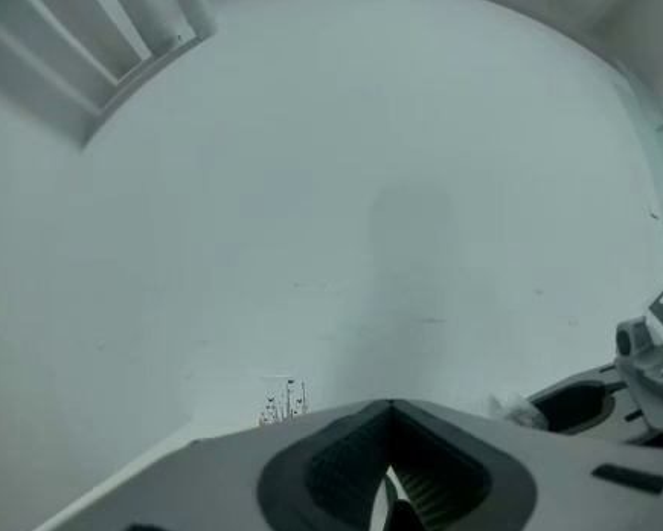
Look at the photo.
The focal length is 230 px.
Is the spot at [406, 159] at less than 20 cm from the camera? Reply YES or NO.
NO
Is the spot at [287, 379] further away from the camera than the spot at [208, 284]? Reply YES or NO.
NO
What is the depth value of the spot at [361, 241]? Answer in cm. Just the number.
46.2
